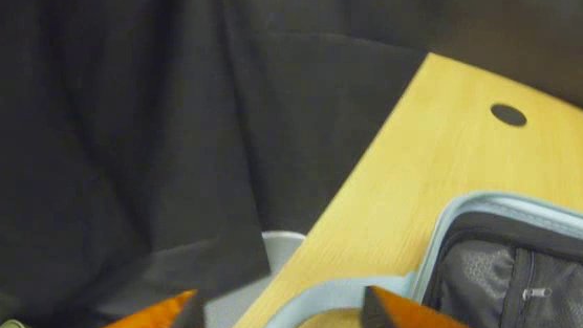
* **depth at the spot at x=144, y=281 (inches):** 29.8
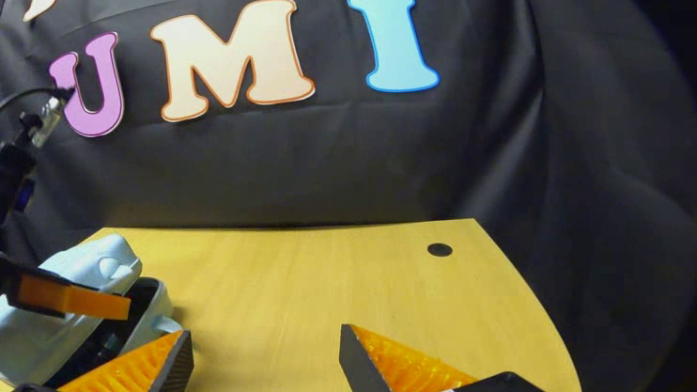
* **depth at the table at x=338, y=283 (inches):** 22.1
